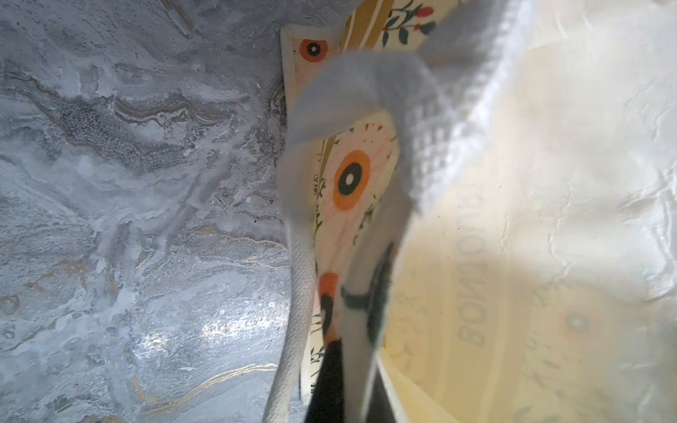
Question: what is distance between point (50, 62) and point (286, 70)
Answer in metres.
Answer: 0.177

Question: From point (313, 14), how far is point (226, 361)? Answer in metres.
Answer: 0.332

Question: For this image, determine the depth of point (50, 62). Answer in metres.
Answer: 0.236

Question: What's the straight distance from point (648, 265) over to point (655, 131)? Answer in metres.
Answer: 0.086

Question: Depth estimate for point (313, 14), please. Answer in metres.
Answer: 0.301

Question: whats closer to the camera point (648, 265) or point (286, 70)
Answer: point (648, 265)

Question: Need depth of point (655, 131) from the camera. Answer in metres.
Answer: 0.175

